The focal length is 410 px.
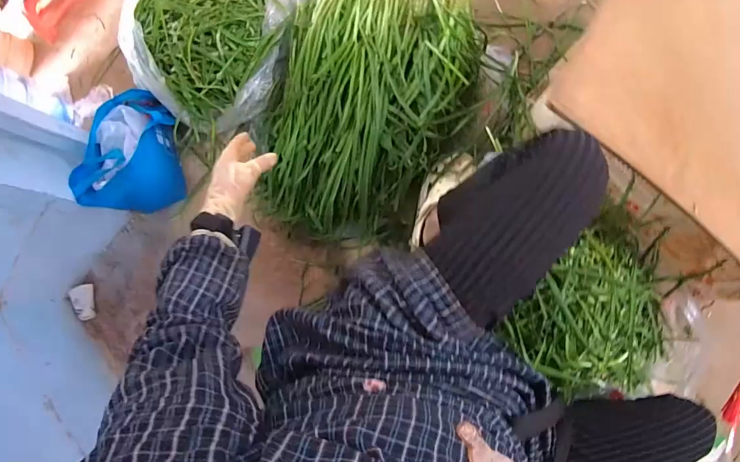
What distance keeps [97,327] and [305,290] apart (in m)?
0.648

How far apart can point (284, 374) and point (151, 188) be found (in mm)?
706

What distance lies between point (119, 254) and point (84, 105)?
46.2 cm

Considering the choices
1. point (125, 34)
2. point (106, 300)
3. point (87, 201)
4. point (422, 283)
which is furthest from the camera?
point (106, 300)

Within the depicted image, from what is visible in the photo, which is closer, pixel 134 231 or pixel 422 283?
pixel 422 283

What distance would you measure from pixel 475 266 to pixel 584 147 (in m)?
0.240

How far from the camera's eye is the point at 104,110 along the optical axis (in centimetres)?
77.7

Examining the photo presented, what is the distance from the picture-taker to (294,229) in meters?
0.908

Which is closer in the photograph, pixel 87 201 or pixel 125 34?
pixel 125 34

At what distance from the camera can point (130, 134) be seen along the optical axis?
2.482 feet

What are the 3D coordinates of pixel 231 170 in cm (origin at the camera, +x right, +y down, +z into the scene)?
(-18.7, -7.7, 52.0)

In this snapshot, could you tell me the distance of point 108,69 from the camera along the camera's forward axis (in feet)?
3.456

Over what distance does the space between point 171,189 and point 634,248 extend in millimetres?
1054

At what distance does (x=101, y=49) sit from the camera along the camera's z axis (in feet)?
3.275

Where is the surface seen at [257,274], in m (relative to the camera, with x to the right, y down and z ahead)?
(-0.276, 0.112, 0.973)

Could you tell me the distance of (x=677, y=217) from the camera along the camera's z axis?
579mm

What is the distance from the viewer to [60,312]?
3.157 ft

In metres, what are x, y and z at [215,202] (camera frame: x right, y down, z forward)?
(-0.200, -0.031, 0.494)

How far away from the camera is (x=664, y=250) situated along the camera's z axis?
63.8 cm

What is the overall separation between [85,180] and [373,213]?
2.227 ft

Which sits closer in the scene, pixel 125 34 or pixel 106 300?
pixel 125 34

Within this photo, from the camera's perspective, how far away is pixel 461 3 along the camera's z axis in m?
0.693

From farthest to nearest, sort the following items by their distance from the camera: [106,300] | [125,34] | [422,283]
1. [106,300]
2. [125,34]
3. [422,283]
